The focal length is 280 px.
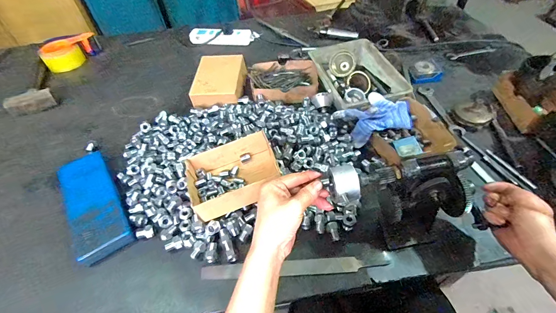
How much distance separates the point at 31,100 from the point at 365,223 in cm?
92.0

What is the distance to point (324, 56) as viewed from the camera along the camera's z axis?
79.7cm

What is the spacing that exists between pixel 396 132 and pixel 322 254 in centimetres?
32.0

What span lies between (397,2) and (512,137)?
57.4 centimetres

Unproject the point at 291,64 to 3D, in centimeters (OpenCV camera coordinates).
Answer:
(3.7, -25.6, 78.7)

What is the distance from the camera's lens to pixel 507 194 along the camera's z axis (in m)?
0.409

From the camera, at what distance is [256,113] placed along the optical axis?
671 mm

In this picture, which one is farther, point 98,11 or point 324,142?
point 98,11

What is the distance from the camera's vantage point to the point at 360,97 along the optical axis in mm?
670

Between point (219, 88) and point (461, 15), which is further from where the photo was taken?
point (461, 15)

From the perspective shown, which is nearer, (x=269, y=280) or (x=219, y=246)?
(x=269, y=280)

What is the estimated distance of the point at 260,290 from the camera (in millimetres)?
302

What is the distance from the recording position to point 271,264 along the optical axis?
31.3 cm

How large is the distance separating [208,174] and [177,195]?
0.069 m

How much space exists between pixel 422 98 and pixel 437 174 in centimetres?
40.1

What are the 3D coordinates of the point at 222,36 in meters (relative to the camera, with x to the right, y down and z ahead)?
(-0.185, -0.398, 0.940)

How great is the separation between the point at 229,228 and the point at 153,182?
0.626ft

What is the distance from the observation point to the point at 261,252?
1.029 feet

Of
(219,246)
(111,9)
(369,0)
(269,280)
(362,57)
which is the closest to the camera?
(269,280)

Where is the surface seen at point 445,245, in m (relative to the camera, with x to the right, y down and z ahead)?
(0.283, 0.150, 0.477)

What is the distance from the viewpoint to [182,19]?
205.5 cm

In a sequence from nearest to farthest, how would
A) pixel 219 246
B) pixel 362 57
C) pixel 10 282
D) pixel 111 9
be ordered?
1. pixel 219 246
2. pixel 10 282
3. pixel 362 57
4. pixel 111 9

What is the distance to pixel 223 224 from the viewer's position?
19.46 inches
